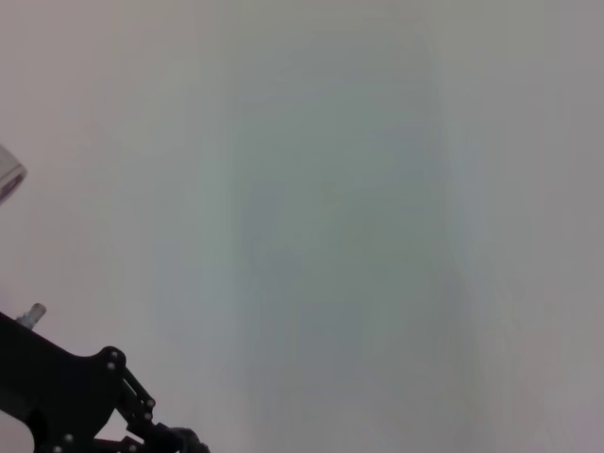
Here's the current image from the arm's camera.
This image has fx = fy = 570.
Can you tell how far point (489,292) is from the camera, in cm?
~43.3 cm

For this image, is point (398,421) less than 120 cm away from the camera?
Yes

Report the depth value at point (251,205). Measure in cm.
~57.7 cm

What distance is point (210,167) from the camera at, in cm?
~60.8 cm

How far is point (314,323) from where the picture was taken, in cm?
~53.9 cm

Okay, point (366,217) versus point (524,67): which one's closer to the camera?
Point (524,67)

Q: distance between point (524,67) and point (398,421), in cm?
~30.0 cm

